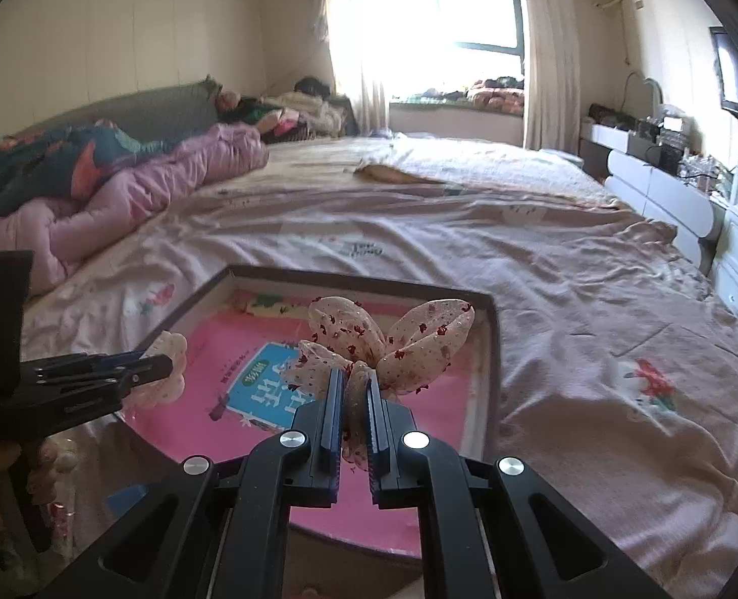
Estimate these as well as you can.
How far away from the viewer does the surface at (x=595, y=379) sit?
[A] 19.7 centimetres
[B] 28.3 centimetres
[A] 19.7 centimetres

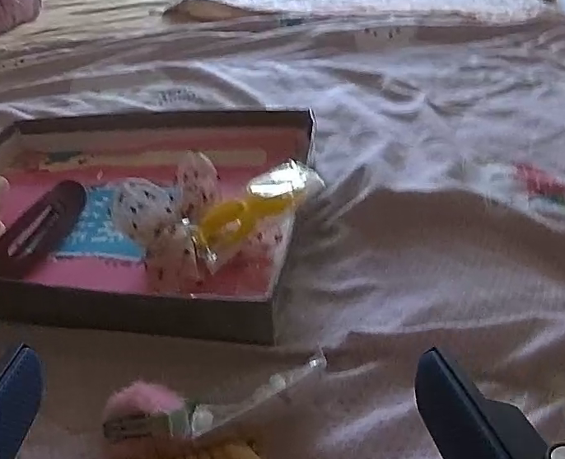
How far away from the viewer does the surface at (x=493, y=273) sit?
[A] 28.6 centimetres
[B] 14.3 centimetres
[A] 28.6 centimetres

